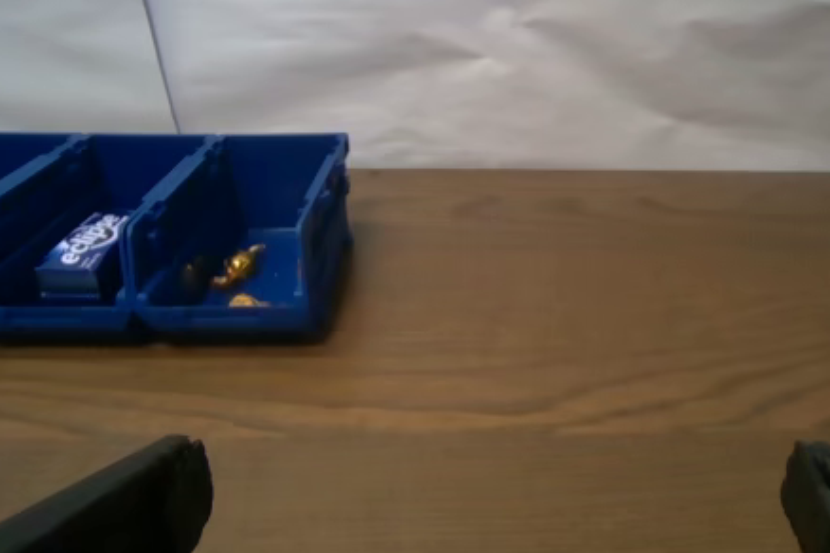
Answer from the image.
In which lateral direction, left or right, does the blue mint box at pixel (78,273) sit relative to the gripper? Left
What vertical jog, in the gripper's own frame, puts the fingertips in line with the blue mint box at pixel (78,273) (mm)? Down by 106 mm
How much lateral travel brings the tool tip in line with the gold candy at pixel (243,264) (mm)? Left by 190 mm
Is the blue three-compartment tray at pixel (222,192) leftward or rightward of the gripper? Left
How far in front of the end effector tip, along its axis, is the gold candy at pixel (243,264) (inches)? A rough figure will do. 12 in
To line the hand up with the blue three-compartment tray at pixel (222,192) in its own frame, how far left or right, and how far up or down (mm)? Left by 209 mm; down by 99 mm
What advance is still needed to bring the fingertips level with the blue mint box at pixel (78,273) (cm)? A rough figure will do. 23 cm
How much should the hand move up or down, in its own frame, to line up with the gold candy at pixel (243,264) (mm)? Down by 141 mm
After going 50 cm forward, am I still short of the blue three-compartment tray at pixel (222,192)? No
